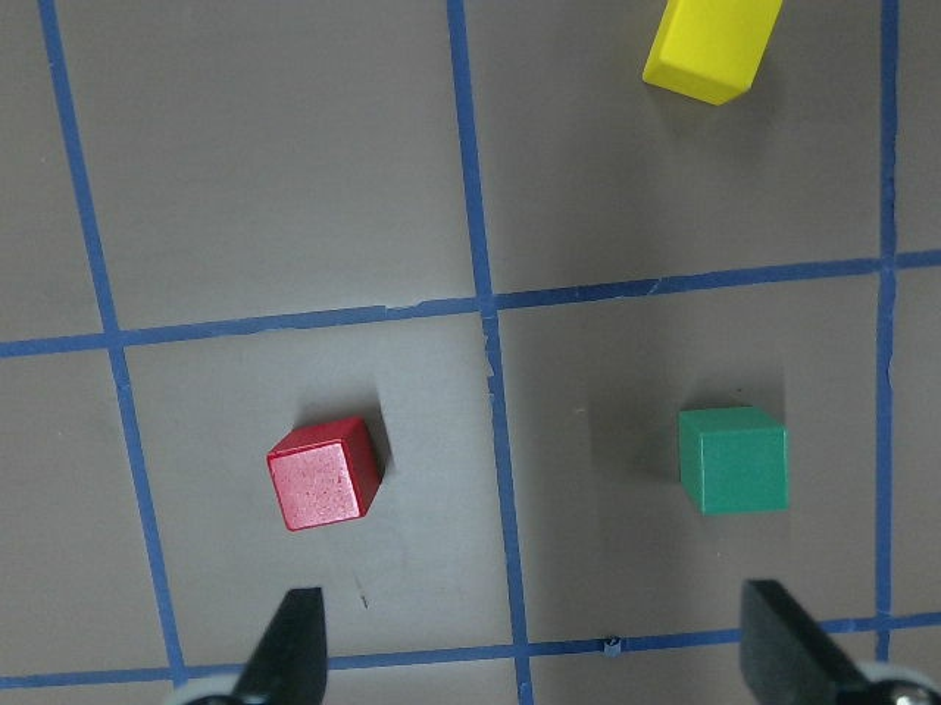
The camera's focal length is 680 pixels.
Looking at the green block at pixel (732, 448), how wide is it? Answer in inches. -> 2.4 in
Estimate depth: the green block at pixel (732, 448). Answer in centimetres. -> 38.2 cm
